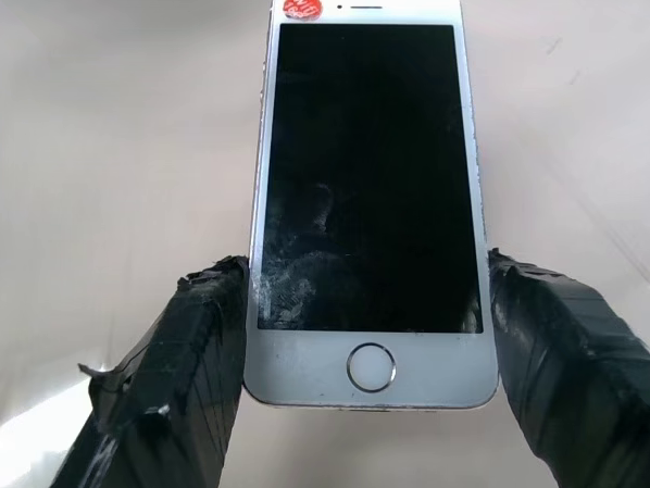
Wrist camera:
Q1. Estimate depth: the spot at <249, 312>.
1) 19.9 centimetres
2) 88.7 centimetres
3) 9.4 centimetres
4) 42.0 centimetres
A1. 3) 9.4 centimetres

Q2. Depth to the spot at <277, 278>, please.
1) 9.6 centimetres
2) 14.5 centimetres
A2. 1) 9.6 centimetres

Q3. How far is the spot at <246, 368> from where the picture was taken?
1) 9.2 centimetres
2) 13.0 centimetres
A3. 1) 9.2 centimetres

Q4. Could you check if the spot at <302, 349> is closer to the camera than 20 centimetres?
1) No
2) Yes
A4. 2) Yes

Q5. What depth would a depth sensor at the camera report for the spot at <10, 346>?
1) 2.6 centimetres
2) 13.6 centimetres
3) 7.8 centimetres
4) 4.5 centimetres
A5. 2) 13.6 centimetres

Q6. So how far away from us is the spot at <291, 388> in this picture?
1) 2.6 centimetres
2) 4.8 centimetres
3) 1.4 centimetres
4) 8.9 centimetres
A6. 4) 8.9 centimetres

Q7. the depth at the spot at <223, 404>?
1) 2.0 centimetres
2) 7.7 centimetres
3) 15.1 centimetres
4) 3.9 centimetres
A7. 2) 7.7 centimetres

